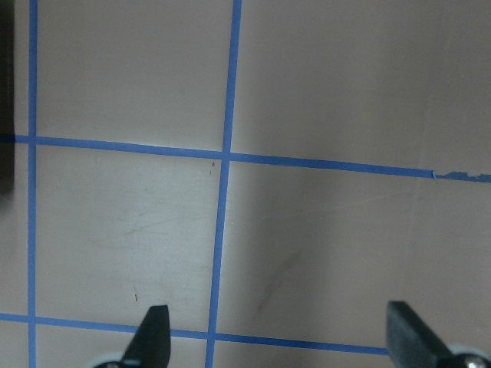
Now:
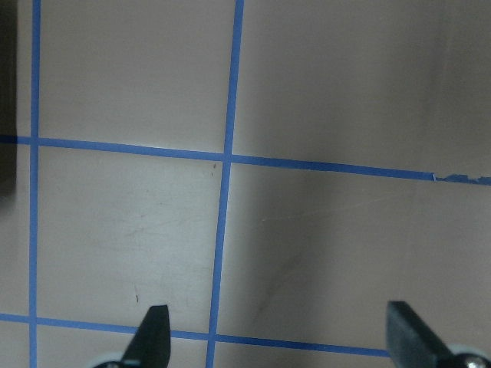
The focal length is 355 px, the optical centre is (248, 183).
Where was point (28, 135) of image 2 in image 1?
[26, 134]
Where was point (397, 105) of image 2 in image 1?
[396, 102]
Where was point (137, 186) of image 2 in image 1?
[136, 185]
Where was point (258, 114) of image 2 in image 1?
[256, 112]
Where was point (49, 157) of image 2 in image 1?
[47, 156]
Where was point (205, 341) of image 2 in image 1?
[205, 340]
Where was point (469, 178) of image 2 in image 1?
[469, 175]
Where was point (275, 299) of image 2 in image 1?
[274, 298]
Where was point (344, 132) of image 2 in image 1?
[343, 129]
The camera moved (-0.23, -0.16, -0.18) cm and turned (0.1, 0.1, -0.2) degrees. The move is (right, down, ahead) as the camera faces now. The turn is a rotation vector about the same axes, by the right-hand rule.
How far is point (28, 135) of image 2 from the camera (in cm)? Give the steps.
Same point in image 1: (26, 134)
Lens distortion: small
Without the rotation = (26, 134) rotated by (-0.1, -0.1, 0.2) degrees = (25, 134)
Shift in x = 25 − 28 = -3 px, too small to triangulate
Depth by eye ≈ 43.7 cm
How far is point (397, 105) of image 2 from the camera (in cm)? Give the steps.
Same point in image 1: (396, 102)
Lens distortion: small
Without the rotation = (396, 102) rotated by (-0.1, -0.1, 0.2) degrees = (395, 103)
Shift in x = 395 − 397 = -2 px, too small to triangulate
Depth by eye ≈ 42.3 cm
